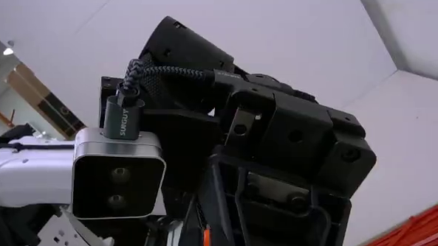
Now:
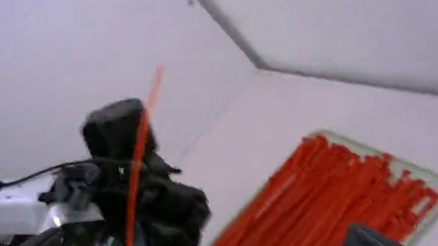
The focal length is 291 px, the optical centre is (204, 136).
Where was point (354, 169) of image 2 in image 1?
out of view
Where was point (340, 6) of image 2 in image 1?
out of view
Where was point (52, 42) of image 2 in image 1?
[174, 6]
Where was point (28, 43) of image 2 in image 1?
[151, 4]
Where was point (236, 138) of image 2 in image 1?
hidden
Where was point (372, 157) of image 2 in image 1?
out of view
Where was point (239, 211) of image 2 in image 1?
[356, 245]
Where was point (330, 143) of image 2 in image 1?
out of view
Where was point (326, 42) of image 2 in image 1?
out of view
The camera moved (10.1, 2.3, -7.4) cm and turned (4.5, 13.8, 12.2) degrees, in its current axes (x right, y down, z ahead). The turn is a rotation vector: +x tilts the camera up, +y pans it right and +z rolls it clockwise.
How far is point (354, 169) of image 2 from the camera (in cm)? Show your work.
In image 1: out of view, so can't triangulate
Depth by eye ≈ 46.2 cm
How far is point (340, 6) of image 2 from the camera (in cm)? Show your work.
In image 1: out of view, so can't triangulate
Depth by eye ≈ 48.8 cm
